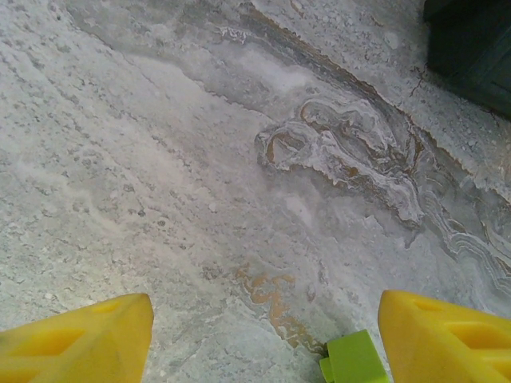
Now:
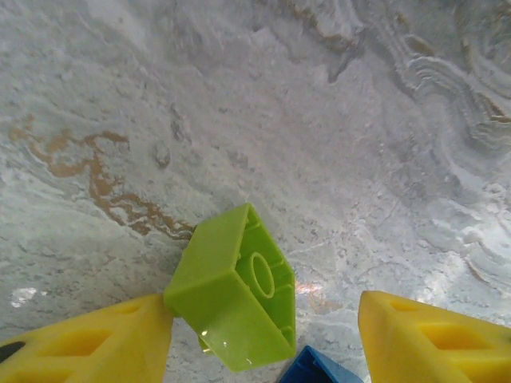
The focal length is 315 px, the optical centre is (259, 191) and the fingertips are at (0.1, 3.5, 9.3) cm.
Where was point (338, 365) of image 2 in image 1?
out of view
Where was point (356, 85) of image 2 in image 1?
[421, 250]
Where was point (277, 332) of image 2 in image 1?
out of view
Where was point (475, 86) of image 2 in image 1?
[493, 252]
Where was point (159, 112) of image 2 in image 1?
[313, 264]
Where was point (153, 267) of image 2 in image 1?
[296, 373]
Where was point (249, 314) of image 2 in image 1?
out of view
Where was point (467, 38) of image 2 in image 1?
[484, 221]
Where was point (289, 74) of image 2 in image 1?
[383, 243]
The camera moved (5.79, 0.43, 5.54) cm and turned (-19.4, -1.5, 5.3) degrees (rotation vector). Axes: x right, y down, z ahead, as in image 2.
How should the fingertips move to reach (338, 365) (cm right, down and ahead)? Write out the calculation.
Match in image 1: out of view, so can't triangulate
Depth by eye ~ 13.1 cm
Right of the camera = (x - centre x) * depth / focal length = (338 - 259) * 13.1 / 315 = 3.3 cm
Down from the camera = (y - centre y) * depth / focal length = (365 - 191) * 13.1 / 315 = 7.2 cm
Offset = (right, down, depth) - fingertips = (3.3, 7.2, 13.1) - (0.1, 3.5, 9.3) = (3.2, 3.7, 3.8) cm
Between the fingers? no
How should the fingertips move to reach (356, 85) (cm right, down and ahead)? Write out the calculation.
Match in image 1: (421, 250)
Lens distortion: small
Corrected for the turn = (421, 250) rotated by (19.4, 1.5, -5.3) degrees = (432, 127)
Shift in x = 432 - 356 = 76 px
Pixels from centre = 432 - 259 = 173 px
Depth = (focal length * move right - pixels from centre * move ahead) / shift = (315 * 5.79 - 173 * 5.54) / 76 = (1823.85 - 958.42) / 76 = 865.43 / 76 = 11.4 cm
Right of the camera = (x - centre x) * depth / focal length = (356 - 259) * 11.4 / 315 = 3.5 cm
Down from the camera = (y - centre y) * depth / focal length = (85 - 191) * 11.4 / 315 = -3.8 cm
Offset = (right, down, depth) - fingertips = (3.5, -3.8, 11.4) - (0.1, 3.5, 9.3) = (3.4, -7.3, 2.1) cm
Between the fingers? no
